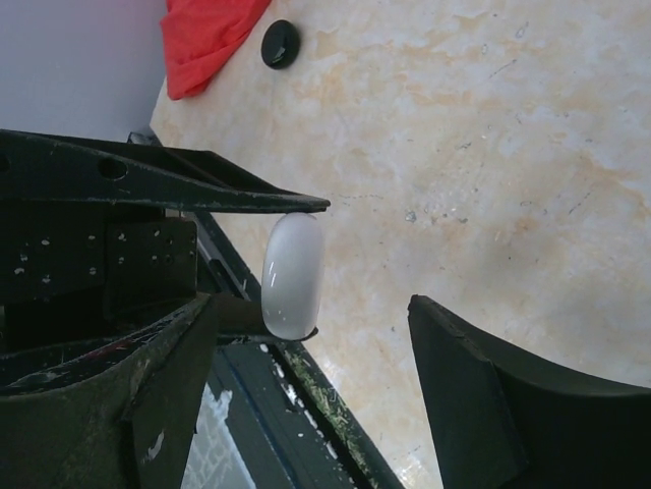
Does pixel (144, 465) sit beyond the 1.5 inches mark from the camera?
yes
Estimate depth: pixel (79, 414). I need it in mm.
Its depth is about 63 millimeters.
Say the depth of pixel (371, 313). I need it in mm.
Roughly 335 millimeters from the viewpoint.
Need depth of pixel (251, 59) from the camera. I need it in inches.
Its depth is about 18.6 inches.
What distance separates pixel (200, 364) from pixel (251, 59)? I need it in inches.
The distance is about 17.1 inches.
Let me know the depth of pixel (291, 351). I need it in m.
It's about 0.421 meters away.
